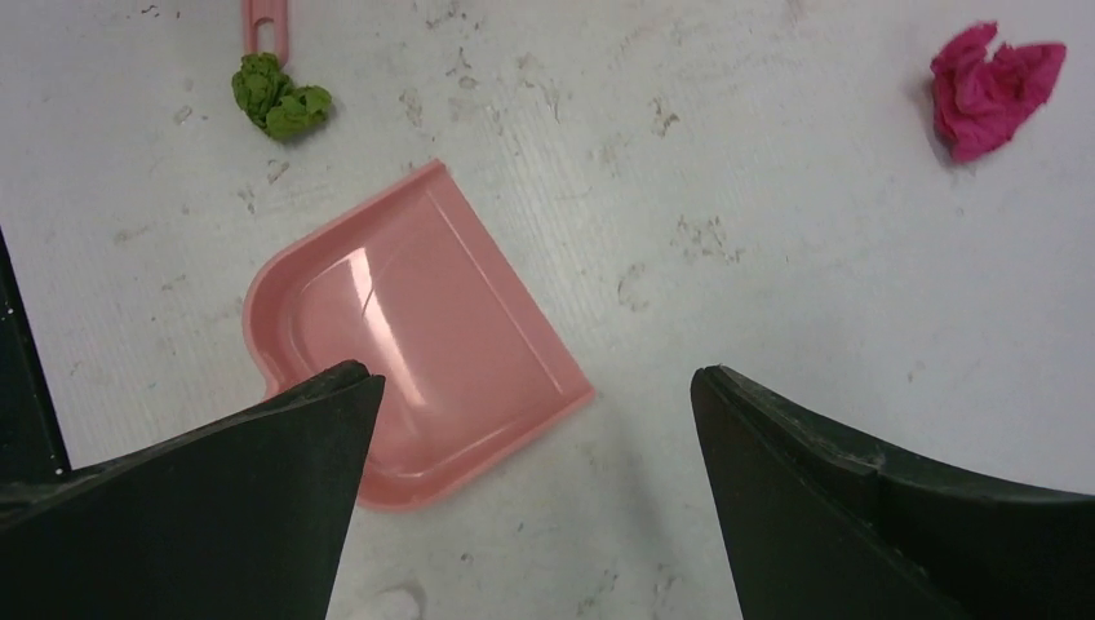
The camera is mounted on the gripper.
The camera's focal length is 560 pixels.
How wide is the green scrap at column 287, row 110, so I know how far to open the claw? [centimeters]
3.0 cm
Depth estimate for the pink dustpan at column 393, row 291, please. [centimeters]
29.1 cm
